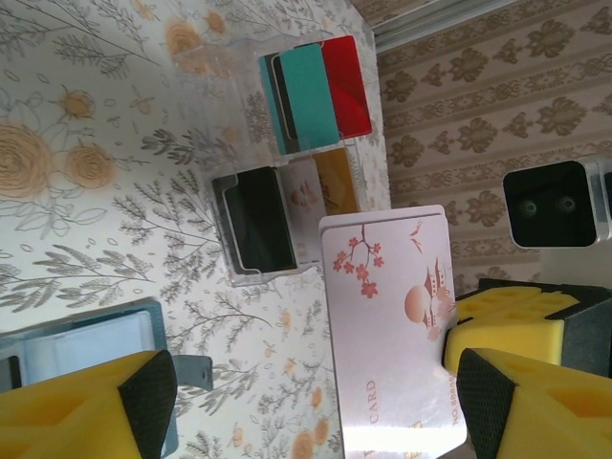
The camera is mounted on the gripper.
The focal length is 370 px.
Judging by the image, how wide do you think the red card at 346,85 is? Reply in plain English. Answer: It's about 0.032 m across.
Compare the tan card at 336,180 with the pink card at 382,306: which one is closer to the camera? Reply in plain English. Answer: The pink card is closer.
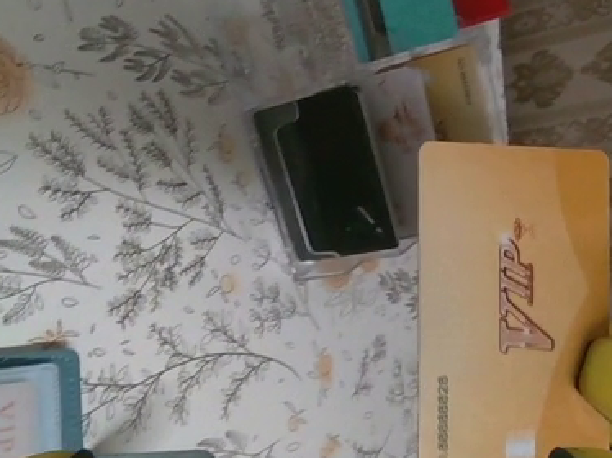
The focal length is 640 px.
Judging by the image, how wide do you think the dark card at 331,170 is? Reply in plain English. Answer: It's about 0.061 m across.
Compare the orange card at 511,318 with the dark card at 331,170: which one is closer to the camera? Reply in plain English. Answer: The orange card is closer.
